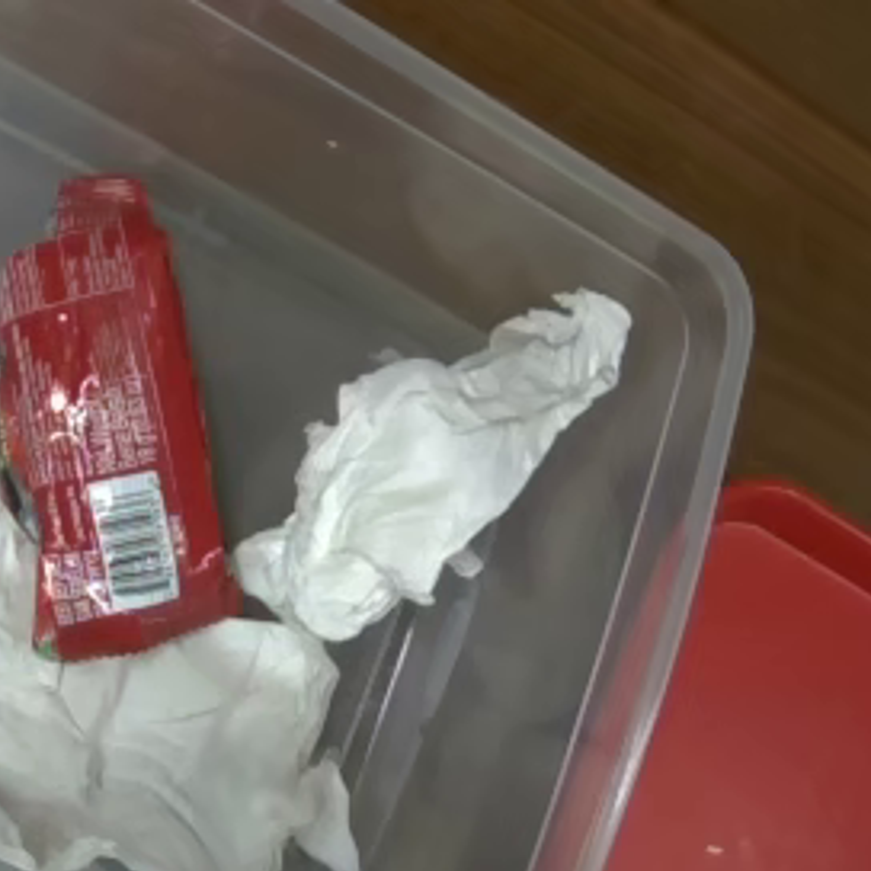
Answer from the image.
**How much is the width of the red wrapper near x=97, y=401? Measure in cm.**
~4.7 centimeters.

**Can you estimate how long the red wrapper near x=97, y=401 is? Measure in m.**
~0.115 meters.

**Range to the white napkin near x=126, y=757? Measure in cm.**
~26.1 centimeters.

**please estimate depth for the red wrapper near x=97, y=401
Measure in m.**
~0.250 meters.

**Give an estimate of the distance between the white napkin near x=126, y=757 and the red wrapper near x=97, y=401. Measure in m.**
~0.088 meters.

